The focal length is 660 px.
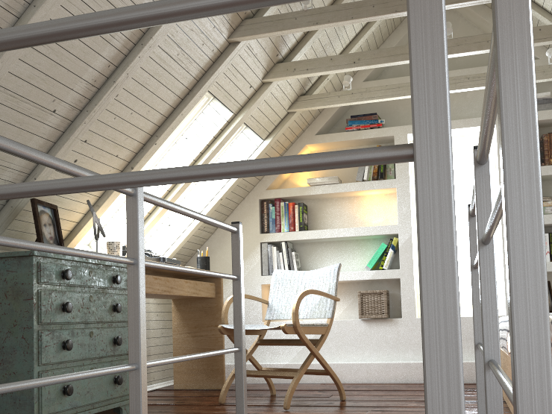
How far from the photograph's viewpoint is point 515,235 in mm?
610

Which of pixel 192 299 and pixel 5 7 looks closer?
pixel 5 7

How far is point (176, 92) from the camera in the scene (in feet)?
11.0

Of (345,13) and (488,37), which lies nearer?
(345,13)

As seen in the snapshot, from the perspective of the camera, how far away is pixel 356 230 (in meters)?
4.81

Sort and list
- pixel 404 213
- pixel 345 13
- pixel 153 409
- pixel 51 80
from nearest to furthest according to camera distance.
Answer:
1. pixel 51 80
2. pixel 345 13
3. pixel 153 409
4. pixel 404 213

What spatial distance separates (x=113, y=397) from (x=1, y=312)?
0.71 m

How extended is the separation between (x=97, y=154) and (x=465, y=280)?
2950 millimetres

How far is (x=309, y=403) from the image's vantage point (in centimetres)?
353

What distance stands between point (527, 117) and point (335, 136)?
4364 mm

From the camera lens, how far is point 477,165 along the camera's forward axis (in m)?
1.38

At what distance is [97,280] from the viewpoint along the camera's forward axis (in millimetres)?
2889

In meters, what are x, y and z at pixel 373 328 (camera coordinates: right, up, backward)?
(0.70, -0.87, -4.66)

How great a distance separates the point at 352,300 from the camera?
494 centimetres

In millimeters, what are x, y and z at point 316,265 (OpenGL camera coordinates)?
(314, -457, -5052)

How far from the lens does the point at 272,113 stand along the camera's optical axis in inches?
173

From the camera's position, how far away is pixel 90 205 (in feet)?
10.3

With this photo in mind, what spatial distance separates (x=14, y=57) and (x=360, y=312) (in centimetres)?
305

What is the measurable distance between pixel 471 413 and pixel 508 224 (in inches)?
106

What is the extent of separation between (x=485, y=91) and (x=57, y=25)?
1.90 feet

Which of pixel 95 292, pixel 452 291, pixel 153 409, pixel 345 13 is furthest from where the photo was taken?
pixel 153 409

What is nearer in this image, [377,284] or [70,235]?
[70,235]

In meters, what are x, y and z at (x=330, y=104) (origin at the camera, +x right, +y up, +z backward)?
(0.36, 0.67, -4.45)
